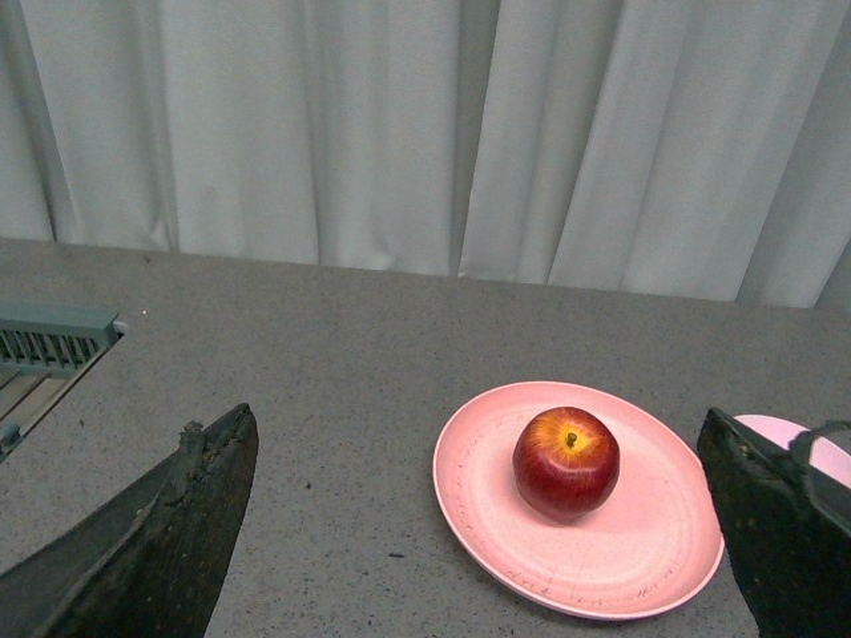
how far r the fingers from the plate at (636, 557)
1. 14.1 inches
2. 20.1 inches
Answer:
1
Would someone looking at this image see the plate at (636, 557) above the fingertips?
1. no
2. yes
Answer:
1
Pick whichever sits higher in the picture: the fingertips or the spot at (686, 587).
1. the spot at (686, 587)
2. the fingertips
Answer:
2
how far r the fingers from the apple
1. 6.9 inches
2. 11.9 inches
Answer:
2
